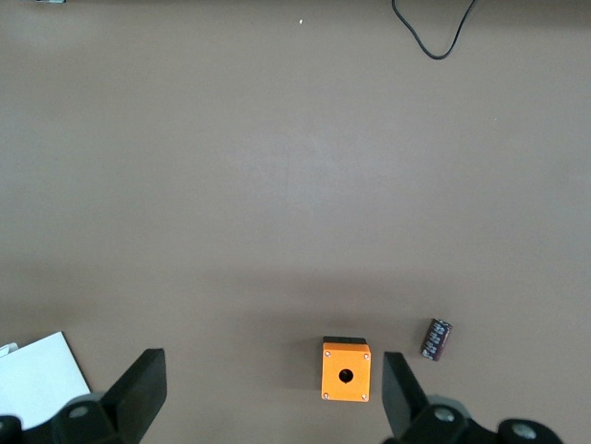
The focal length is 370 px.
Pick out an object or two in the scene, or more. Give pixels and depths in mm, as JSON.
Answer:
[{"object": "small black component", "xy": [435, 339], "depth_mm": 583}]

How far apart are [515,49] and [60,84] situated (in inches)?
29.69

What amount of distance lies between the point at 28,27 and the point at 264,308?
0.62m

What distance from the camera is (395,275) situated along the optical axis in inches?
23.93

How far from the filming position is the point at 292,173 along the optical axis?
2.013 feet

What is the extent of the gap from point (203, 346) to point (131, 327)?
131 mm

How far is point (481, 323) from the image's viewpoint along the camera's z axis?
60.1 centimetres

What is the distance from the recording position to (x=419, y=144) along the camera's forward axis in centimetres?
59.7

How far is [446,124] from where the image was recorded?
59.3cm

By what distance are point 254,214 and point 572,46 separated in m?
0.57

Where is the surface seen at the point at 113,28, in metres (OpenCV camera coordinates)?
(-0.306, -0.325, 0.626)

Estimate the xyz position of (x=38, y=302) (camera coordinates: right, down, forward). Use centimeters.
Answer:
(-45.3, 14.2, 65.6)

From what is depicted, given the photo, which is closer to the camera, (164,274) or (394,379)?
(394,379)

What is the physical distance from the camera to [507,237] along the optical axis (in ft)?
1.94

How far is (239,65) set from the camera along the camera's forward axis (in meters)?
0.61

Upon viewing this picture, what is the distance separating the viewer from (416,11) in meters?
0.59

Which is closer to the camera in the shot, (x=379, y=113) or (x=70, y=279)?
(x=379, y=113)

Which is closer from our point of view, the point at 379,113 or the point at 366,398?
the point at 366,398
